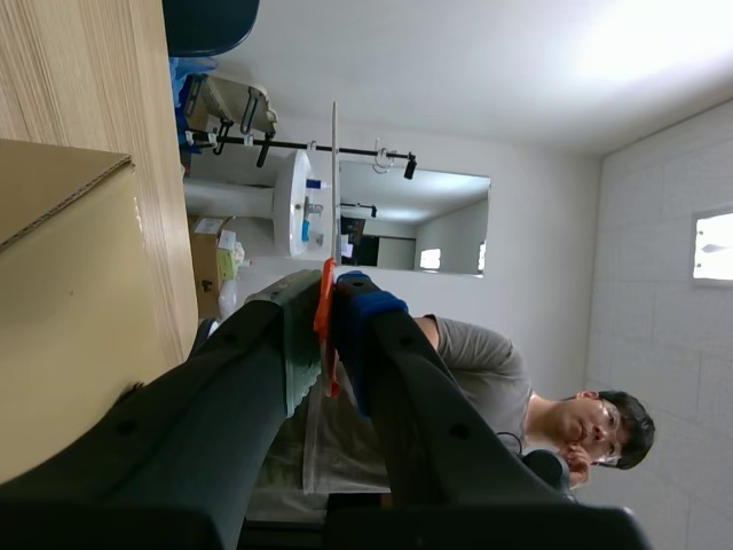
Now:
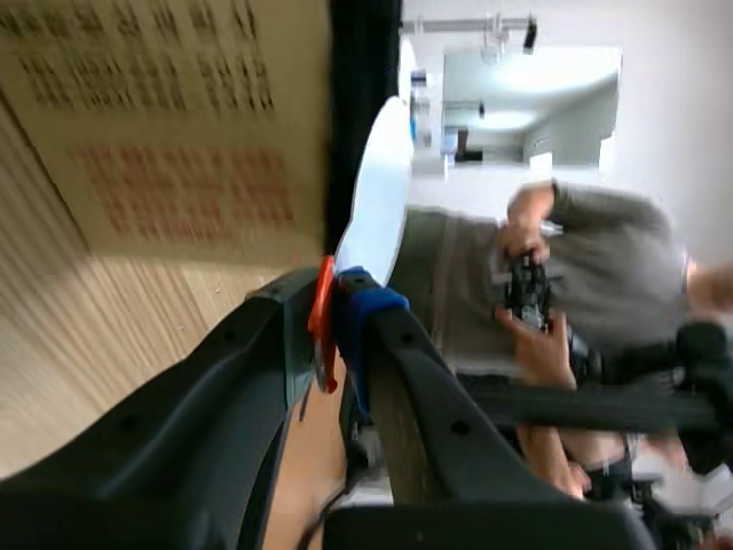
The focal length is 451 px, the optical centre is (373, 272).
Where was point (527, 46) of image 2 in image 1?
[407, 177]
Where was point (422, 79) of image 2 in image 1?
[316, 183]
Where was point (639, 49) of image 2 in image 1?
[503, 179]
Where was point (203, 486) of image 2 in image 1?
on the gripper
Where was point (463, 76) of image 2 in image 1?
[355, 184]
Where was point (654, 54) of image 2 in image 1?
[515, 184]
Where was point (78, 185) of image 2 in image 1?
out of view
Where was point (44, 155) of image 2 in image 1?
out of view
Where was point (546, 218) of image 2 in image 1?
hidden
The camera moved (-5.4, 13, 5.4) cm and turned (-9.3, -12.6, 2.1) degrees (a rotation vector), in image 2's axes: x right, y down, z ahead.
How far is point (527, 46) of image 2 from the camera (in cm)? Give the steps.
Same point in image 1: (407, 177)
Lens distortion: small
Without the rotation = (407, 177) rotated by (9.3, 12.6, -2.1) degrees = (509, 88)
Parallax in y = 88 - 46 = 42 px
Pixels from centre = 88 - 272 = -184 px
Depth = (focal length * move down - pixels from centre * move ahead) / parallax = (451 * 13 - (-184) * 5.4) / 42 = (5863 - (-993.6)) / 42 = 6856.6 / 42 = 163.3 cm
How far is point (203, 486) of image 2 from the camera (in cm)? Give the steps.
Same point in image 1: it moves with the camera, so can't triangulate
Estimated depth ≈ 6.7 cm
